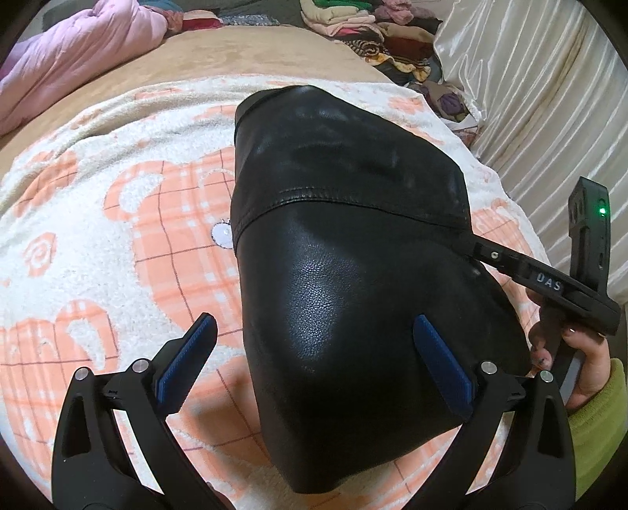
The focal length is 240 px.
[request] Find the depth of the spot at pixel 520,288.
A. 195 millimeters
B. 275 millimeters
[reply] B
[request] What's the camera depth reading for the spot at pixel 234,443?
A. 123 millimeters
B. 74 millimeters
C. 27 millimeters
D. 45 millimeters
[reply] A
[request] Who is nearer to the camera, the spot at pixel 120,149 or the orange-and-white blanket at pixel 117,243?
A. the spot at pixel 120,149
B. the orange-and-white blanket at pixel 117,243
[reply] B
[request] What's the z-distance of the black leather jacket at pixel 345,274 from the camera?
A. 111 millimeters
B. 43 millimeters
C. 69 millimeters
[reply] A
